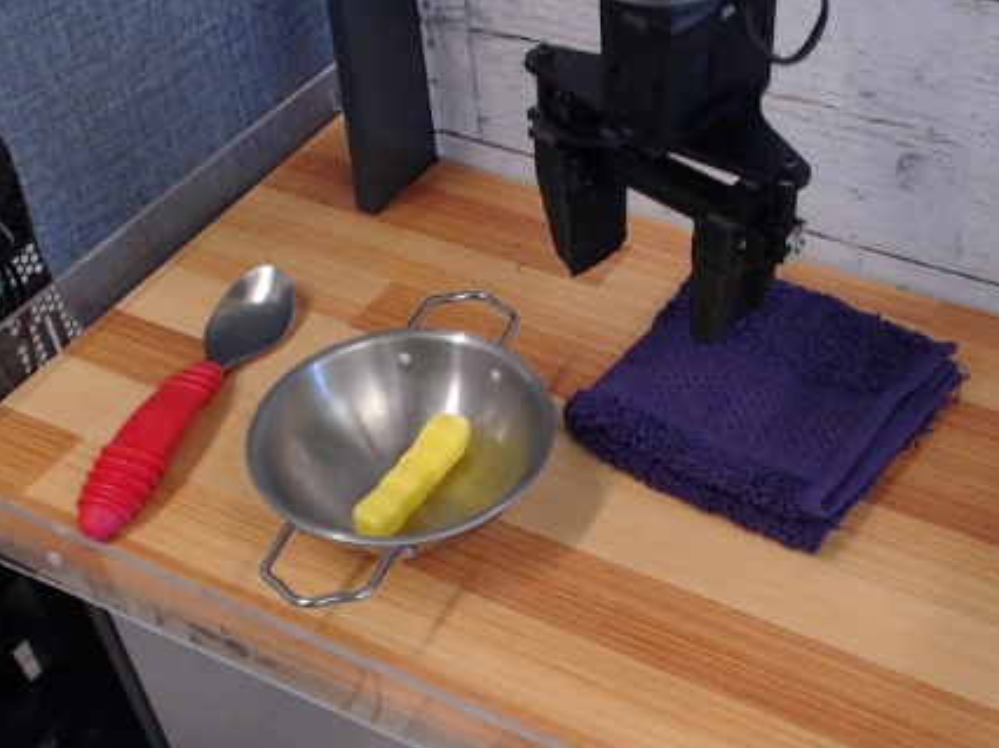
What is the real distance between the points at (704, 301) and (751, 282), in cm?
2.2
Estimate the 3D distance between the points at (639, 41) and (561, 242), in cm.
9.0
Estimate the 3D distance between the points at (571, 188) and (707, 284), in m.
0.06
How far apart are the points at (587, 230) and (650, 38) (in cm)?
8.8
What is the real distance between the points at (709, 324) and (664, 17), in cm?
9.8
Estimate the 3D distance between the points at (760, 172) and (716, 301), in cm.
4.6
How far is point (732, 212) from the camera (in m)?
0.40
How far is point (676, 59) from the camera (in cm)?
38.3
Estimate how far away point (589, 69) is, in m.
0.43
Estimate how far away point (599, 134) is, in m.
0.44
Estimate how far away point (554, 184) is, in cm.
44.4
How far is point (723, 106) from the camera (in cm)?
41.1
